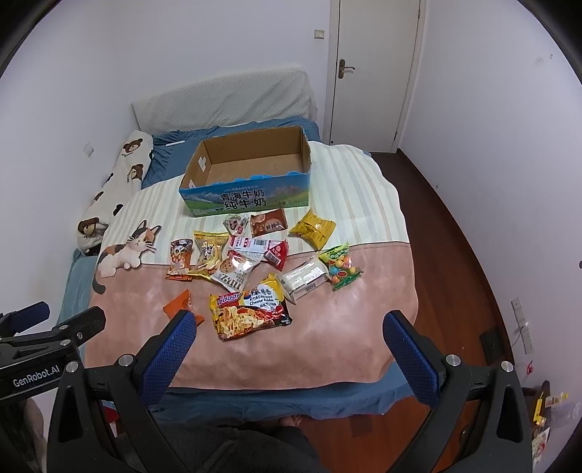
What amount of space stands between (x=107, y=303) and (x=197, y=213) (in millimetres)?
360

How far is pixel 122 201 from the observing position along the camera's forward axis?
3.835 ft

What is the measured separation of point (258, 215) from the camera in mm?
535

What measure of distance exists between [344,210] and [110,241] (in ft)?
2.321

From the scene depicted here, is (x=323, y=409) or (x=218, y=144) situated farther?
(x=218, y=144)

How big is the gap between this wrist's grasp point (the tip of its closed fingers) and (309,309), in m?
0.319

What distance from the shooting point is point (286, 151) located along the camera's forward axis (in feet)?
2.160

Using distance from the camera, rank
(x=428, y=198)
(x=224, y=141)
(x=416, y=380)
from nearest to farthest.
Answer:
(x=416, y=380), (x=224, y=141), (x=428, y=198)

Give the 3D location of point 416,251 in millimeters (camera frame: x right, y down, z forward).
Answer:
(928, 47, 1497)

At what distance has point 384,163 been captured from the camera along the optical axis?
2023 mm

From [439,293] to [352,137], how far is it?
1353 mm

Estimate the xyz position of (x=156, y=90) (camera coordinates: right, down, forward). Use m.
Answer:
(-0.880, -1.008, 1.008)

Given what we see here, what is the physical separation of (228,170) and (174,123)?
1.029 meters

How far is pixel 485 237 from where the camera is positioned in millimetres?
1092

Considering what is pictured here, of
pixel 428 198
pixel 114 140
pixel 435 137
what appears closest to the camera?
pixel 114 140

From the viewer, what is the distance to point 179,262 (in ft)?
1.633

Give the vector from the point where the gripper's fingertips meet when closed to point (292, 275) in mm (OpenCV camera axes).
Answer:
(1, 24, 319)

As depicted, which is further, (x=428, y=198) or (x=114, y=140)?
(x=428, y=198)

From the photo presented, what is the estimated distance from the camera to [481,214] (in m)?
1.098

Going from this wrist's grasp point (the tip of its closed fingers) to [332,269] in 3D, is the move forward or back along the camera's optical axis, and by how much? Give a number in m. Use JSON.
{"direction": "forward", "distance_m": 0.314}

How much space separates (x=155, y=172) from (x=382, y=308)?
1695mm

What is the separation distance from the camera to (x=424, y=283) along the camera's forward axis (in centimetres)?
134.9

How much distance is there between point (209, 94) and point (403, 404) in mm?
2191

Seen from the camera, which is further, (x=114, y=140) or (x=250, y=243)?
(x=114, y=140)

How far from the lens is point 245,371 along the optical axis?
397 millimetres

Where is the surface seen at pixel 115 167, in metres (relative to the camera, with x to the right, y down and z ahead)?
(-1.210, -0.538, 1.127)

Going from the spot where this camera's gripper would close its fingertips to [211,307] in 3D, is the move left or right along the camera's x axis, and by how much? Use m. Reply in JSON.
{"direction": "left", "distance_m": 0.169}
